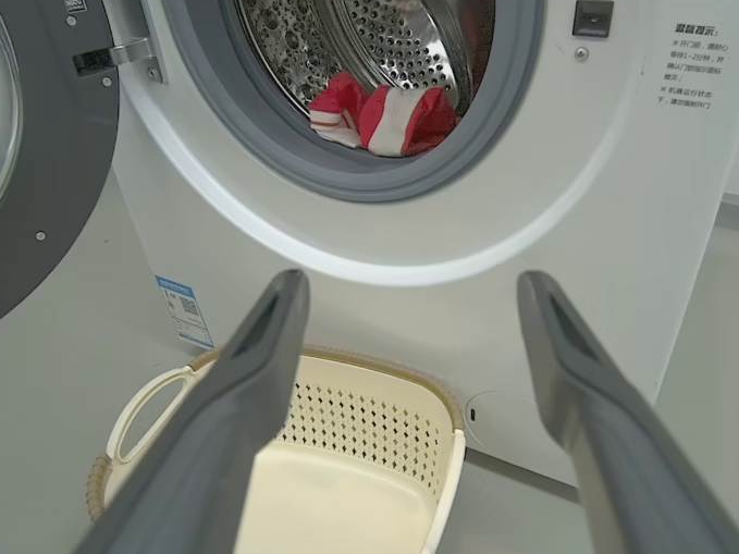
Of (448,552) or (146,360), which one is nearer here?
(448,552)

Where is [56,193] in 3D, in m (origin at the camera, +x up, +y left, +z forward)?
(0.070, 0.261, 0.447)

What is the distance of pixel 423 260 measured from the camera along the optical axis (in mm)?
466

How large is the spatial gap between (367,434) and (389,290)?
177mm

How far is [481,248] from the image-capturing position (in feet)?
1.404

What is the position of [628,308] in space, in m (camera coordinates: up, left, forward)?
(-0.023, -0.185, 0.379)

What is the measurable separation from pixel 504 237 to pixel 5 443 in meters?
0.625

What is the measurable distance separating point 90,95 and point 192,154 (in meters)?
0.105

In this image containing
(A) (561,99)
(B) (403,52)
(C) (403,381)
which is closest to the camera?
(A) (561,99)

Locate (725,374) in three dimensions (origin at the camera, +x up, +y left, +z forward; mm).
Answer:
(-124, -449, 666)

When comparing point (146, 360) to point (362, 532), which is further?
point (146, 360)

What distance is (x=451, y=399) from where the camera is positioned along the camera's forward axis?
0.473 meters

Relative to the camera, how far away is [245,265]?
1.844ft

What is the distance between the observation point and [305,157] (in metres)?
0.476

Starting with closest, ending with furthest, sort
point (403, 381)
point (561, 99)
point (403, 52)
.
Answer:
point (561, 99), point (403, 381), point (403, 52)

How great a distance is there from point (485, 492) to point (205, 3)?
0.536m

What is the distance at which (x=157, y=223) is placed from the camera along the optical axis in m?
0.596

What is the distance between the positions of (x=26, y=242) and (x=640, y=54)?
0.473 metres

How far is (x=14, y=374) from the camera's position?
73.8 cm

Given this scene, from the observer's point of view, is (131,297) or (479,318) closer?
(479,318)

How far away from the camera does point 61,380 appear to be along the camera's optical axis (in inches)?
28.51

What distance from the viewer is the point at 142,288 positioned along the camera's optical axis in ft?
2.852

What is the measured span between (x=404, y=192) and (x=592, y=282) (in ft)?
0.522
